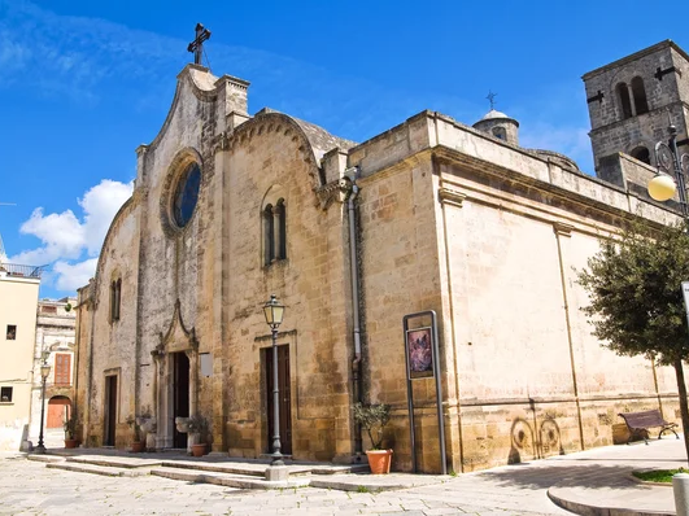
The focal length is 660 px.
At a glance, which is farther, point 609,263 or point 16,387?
point 16,387

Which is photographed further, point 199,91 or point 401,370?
point 199,91

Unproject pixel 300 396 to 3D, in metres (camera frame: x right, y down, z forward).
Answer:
(-0.98, 3.05, 14.59)

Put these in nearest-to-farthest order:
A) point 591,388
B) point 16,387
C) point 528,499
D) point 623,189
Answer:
point 528,499 → point 591,388 → point 623,189 → point 16,387

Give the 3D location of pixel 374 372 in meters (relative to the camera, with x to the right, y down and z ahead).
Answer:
(0.58, 2.25, 12.98)

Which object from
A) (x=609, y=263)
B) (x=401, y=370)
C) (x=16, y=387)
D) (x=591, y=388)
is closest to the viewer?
(x=609, y=263)

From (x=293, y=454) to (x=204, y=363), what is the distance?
457cm

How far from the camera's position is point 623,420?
15295 mm

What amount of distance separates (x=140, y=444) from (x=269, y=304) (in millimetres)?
9943

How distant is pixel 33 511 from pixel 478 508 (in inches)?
251

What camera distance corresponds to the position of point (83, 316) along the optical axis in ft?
88.7

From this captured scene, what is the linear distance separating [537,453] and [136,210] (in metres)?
16.3

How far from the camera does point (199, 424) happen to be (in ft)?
57.3

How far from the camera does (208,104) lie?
20097 mm

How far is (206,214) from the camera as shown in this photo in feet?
62.7

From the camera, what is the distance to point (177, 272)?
66.1ft

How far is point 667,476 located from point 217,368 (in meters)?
11.3

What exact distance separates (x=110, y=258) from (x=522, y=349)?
1719cm

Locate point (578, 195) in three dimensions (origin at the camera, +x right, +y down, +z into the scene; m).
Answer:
(5.63, -1.52, 16.07)

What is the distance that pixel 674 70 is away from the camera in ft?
109

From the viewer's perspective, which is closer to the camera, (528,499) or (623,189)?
(528,499)

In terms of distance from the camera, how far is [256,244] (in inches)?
669

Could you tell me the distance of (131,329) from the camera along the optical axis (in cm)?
2223
